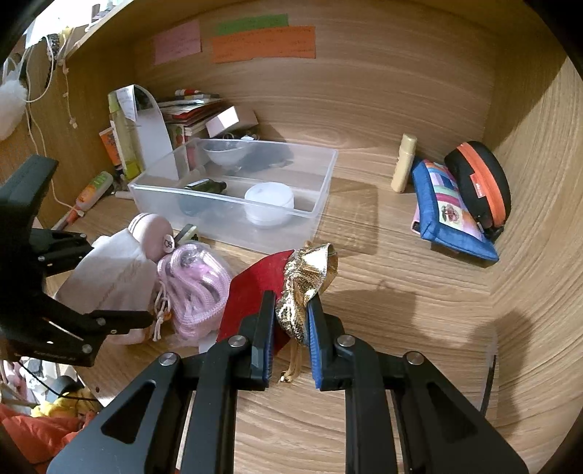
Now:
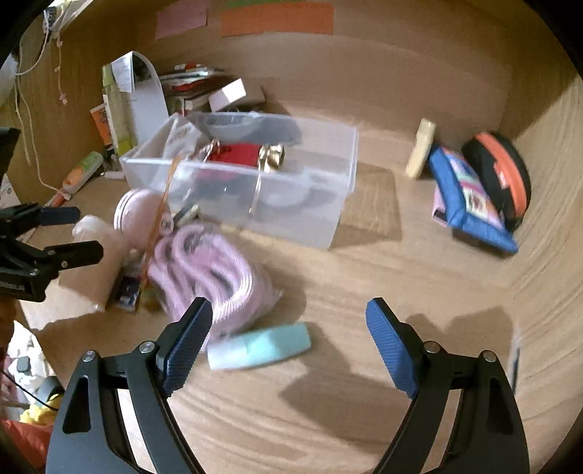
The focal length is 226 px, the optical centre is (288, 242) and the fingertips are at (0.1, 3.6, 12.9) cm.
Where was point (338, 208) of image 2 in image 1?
[313, 226]
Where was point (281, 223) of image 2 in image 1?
[264, 241]
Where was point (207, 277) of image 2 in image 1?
[199, 288]
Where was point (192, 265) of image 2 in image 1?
[187, 279]
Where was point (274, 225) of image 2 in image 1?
[258, 243]
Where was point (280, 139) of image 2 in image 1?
[270, 161]
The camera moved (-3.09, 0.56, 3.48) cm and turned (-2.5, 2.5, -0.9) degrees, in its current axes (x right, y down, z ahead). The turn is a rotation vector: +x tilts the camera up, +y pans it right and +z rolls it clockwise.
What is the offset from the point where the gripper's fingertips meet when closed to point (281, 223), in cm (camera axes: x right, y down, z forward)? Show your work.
Match in image 1: (264, 241)
Lens distortion: small
Corrected for the turn = (264, 241) rotated by (2.5, -2.5, 0.9) degrees = (254, 231)
Shift in x = 254 - 281 = -27 px
Pixels from centre = 254 - 288 = -34 px
Depth = (focal length × move right - pixels from centre × move ahead) / shift = (226 × (-3.09) - (-34) × 3.48) / (-27) = (-698.34 - (-118.32)) / (-27) = -580.02 / (-27) = 21.5 cm
Right of the camera = (x - centre x) × depth / focal length = (281 - 288) × 21.5 / 226 = -0.7 cm
Down from the camera = (y - centre y) × depth / focal length = (223 - 242) × 21.5 / 226 = -1.8 cm
From the fingertips = (right, down, depth) - fingertips = (-0.7, -1.8, 21.5) - (0.1, 3.6, 12.9) = (-0.8, -5.4, 8.6) cm
Would closing now pinch that exact spot? no
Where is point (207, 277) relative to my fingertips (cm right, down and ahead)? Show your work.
Match in image 1: (199, 288)
Lens distortion: too large to triangulate
Depth ≈ 16.0 cm
Right of the camera ≈ -6.1 cm
Down from the camera ≈ 2.6 cm
From the fingertips = (right, down, depth) - fingertips = (-6.1, 2.6, 16.0) - (0.1, 3.6, 12.9) = (-6.2, -1.0, 3.1) cm
Would closing now pinch that exact spot? no
